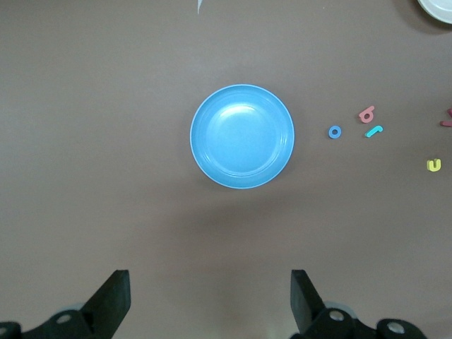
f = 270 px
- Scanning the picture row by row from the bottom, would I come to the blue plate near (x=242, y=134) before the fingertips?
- no
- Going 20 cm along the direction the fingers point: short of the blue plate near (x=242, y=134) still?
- yes
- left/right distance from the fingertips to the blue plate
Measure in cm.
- right by 3.8 cm
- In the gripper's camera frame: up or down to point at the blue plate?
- up
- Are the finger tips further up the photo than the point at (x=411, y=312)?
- yes
